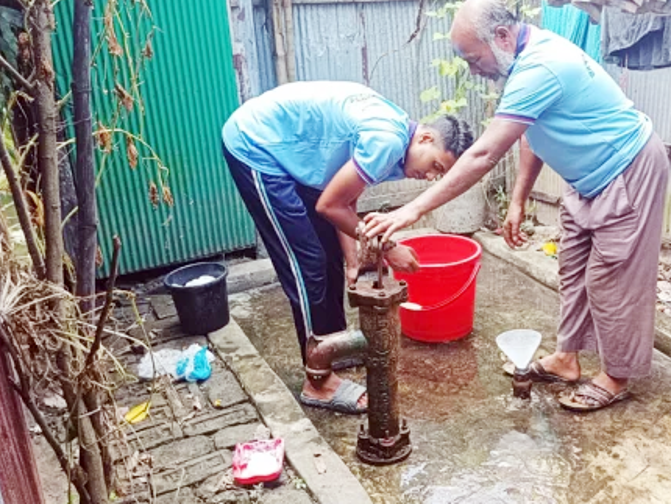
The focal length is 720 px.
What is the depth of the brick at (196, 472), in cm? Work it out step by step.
Endpoints: (152, 486), (231, 458)
Actual span ≈ 37.3 cm
Apparent span = √((231 − 152)² + (486 − 458)²) = 84 px
Depth = focal length × actual span ÷ apparent span = 720 × 37.3 ÷ 84 = 319.7 cm
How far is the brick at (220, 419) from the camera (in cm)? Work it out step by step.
Endpoints: (182, 430), (255, 409)
Actual span ≈ 38.3 cm
Apparent span = √((255 − 182)² + (430 − 409)²) = 76 px
Depth = focal length × actual span ÷ apparent span = 720 × 38.3 ÷ 76 = 362.8 cm
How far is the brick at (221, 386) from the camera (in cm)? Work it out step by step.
Endpoints: (214, 365), (238, 403)
Actual span ≈ 24.7 cm
Apparent span = √((238 − 214)² + (403 − 365)²) = 45 px
Depth = focal length × actual span ÷ apparent span = 720 × 24.7 ÷ 45 = 395.2 cm
